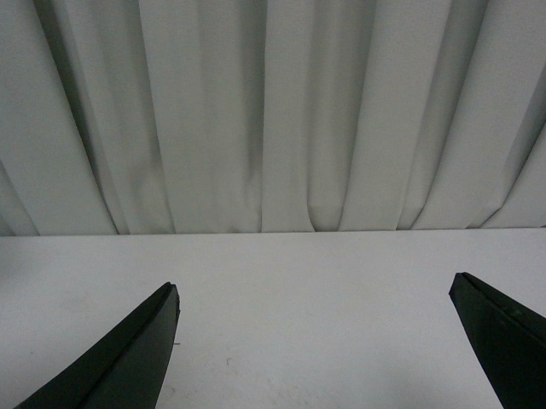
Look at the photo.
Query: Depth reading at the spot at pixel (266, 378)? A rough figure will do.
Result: 14 inches
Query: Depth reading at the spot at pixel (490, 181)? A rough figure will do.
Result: 19 inches
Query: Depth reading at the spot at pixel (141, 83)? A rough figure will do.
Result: 17 inches
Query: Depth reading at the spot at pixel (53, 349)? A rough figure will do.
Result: 15 inches
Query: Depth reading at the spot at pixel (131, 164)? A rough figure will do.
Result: 20 inches
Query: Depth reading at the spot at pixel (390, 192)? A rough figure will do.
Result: 20 inches
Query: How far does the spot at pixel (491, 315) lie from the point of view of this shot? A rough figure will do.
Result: 3 inches
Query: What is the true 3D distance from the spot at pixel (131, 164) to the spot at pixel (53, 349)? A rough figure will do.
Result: 10 inches
